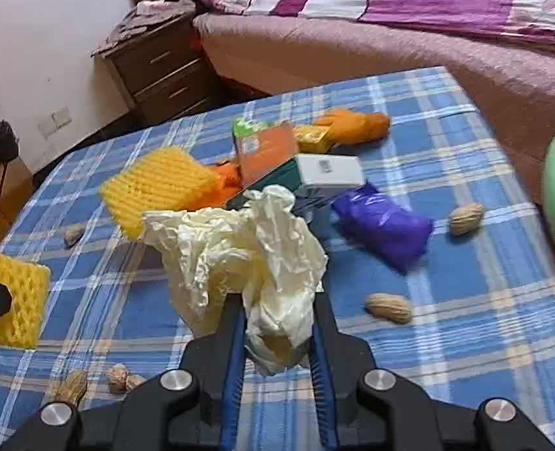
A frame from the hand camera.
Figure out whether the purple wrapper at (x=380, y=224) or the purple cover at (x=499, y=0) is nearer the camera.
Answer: The purple wrapper, by the look of it.
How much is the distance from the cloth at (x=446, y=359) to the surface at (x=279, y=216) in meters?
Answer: Around 0.141 m, point to point.
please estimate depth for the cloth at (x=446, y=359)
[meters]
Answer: The depth is 0.190 m.
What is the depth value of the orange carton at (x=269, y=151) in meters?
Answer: I'd estimate 0.288 m.
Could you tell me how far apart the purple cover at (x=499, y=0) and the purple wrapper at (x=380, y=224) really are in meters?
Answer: Approximately 0.708 m.
